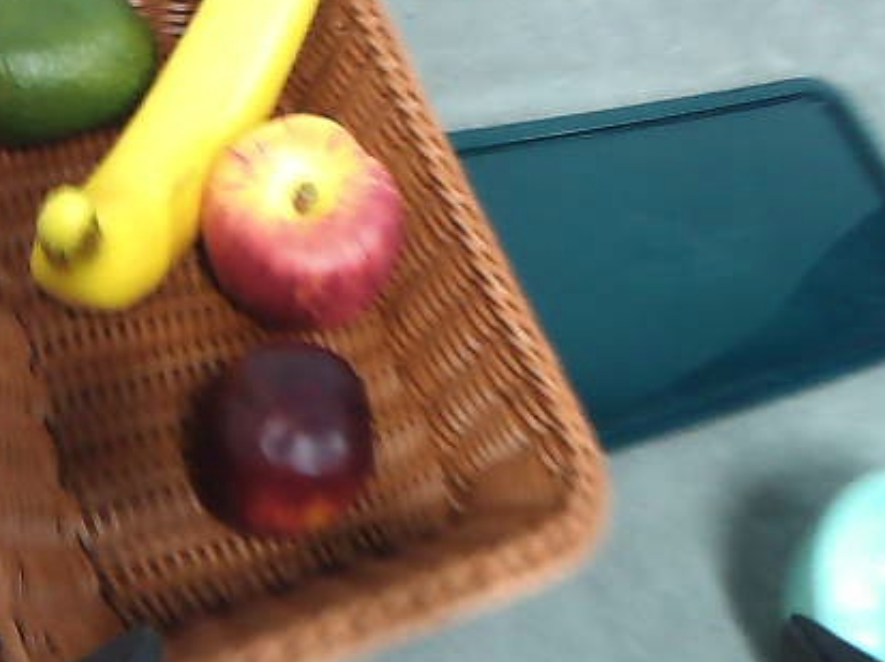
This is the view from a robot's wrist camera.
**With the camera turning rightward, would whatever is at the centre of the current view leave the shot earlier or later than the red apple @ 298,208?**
Later.

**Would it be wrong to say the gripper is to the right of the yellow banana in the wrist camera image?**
No.

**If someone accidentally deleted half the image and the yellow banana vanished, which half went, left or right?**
Left.

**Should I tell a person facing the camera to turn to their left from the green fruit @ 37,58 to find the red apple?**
Yes.

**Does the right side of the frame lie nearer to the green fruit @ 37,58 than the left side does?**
No.

